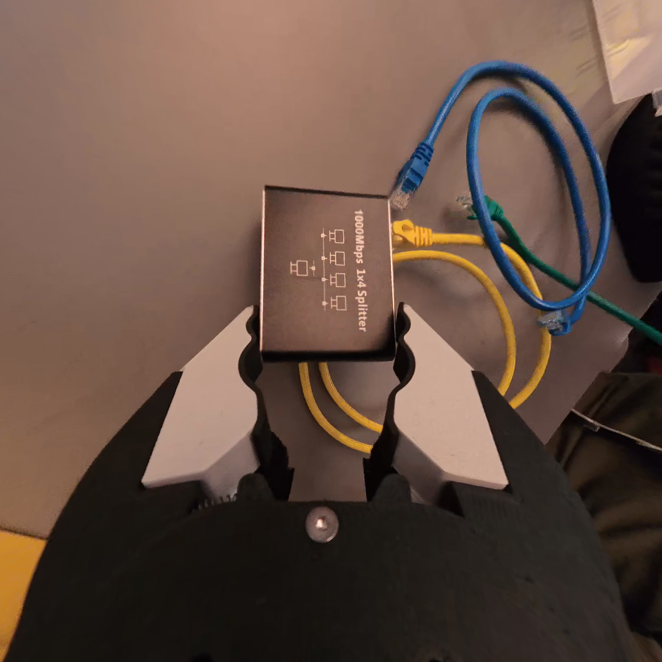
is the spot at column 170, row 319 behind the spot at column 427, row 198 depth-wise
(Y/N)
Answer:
N
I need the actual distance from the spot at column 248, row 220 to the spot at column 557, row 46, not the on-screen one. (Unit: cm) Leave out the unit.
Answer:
27
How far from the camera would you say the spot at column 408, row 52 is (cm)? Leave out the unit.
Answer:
17
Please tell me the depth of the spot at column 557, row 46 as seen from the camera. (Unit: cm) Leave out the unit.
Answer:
21
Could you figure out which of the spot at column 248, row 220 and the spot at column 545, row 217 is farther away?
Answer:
spot at column 545, row 217
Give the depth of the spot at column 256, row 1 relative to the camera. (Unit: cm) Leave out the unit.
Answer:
14
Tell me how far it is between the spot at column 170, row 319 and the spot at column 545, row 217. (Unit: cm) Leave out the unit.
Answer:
30
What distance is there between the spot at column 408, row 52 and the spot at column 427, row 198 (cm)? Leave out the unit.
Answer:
8
